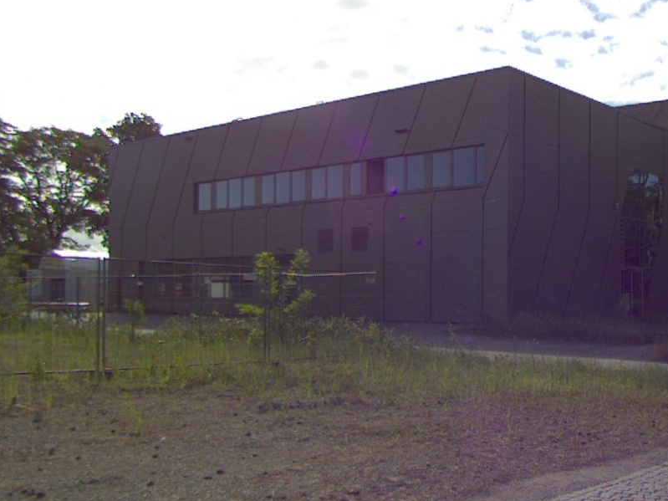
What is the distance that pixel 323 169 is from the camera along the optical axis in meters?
41.5

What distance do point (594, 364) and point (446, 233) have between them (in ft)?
64.0

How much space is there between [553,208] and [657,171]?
11089 millimetres

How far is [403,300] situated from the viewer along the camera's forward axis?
117 feet

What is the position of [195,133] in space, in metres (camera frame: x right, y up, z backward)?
(-7.44, 6.13, -46.98)

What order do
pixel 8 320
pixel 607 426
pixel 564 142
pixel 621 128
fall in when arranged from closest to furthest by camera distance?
pixel 607 426 → pixel 8 320 → pixel 564 142 → pixel 621 128

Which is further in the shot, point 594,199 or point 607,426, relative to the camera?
point 594,199

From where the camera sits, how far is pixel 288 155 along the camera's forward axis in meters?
41.4

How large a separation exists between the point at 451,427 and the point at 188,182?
132 feet

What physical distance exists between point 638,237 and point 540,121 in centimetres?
1049

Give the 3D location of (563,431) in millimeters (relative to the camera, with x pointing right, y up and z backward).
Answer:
(2425, -1849, -8434)

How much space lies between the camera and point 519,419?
9.34 metres

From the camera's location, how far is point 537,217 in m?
33.9

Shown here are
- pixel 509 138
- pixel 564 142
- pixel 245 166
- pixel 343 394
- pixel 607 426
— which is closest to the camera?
pixel 607 426

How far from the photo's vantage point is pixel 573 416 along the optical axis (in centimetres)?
935

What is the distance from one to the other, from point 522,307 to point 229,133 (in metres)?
22.7

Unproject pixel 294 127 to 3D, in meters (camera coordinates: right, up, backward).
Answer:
(-1.83, 5.77, -41.26)

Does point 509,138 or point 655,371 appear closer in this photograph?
point 655,371

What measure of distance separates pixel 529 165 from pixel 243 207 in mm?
16529

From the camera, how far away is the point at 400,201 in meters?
36.0

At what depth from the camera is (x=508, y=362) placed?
14722mm

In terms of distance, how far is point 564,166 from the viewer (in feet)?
116

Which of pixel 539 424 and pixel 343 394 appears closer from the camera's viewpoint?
pixel 539 424
